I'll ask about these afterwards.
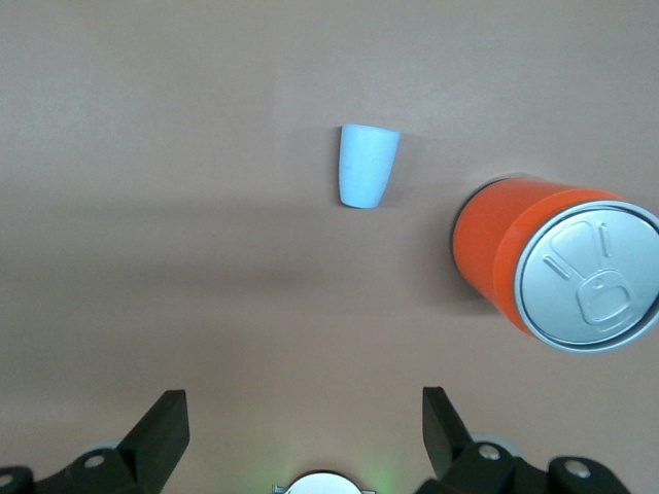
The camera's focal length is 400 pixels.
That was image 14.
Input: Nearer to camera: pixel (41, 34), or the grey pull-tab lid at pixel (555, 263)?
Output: the grey pull-tab lid at pixel (555, 263)
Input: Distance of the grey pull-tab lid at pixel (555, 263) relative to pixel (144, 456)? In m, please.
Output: 0.404 metres
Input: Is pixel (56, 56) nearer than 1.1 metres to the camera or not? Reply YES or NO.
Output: YES
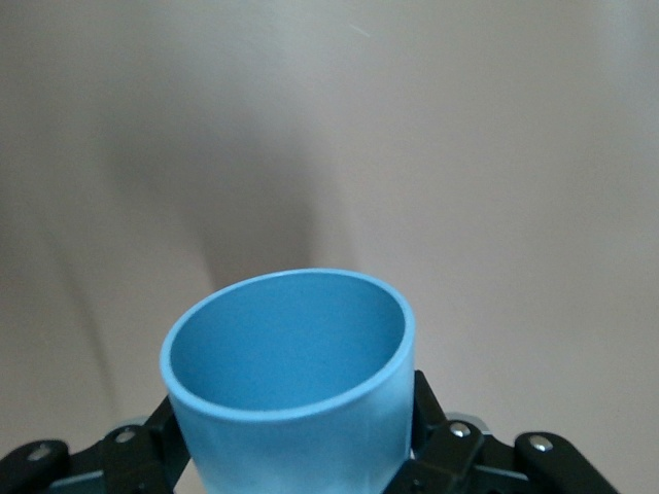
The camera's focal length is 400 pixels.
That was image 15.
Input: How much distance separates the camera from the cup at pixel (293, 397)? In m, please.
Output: 0.166 metres
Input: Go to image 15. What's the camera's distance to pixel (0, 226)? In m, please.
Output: 0.260 metres
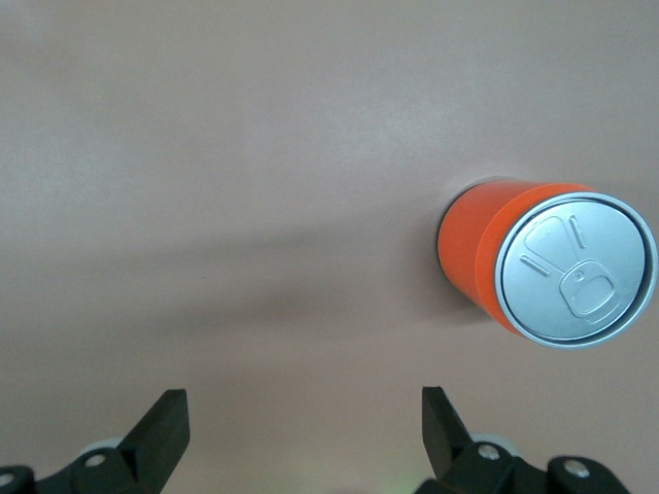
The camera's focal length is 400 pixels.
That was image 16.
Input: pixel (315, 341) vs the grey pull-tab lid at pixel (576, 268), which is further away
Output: pixel (315, 341)
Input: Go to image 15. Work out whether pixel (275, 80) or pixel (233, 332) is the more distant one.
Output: pixel (275, 80)
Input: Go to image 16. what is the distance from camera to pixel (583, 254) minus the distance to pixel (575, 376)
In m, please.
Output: -0.243 metres
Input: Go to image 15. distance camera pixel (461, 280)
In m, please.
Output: 0.285 metres
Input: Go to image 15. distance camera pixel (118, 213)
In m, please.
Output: 0.267 metres
